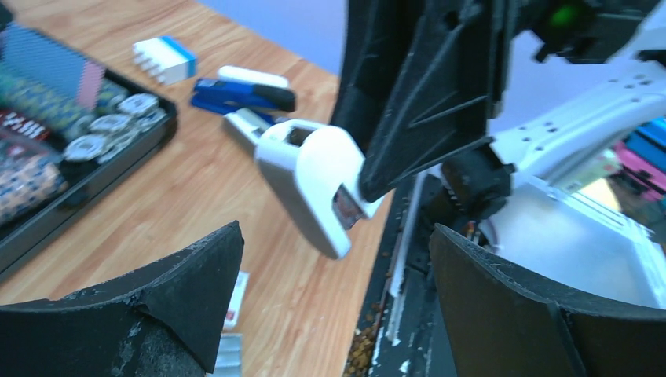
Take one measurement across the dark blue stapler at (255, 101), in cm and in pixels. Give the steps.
Physical size ≈ 14.4 cm
Endpoints: (193, 91), (294, 108)
Apparent size = sqrt((294 - 193)^2 + (108 - 91)^2) = 102 px
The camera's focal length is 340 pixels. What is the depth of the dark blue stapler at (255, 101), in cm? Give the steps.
Distance from the camera = focal length * physical size / apparent size = 340 * 14.4 / 102 = 48.0 cm
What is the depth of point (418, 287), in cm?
44.1
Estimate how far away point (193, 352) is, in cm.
9.8
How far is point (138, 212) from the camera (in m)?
0.36
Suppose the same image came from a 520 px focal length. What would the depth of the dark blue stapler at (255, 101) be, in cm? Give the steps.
Distance from the camera = focal length * physical size / apparent size = 520 * 14.4 / 102 = 73.4 cm
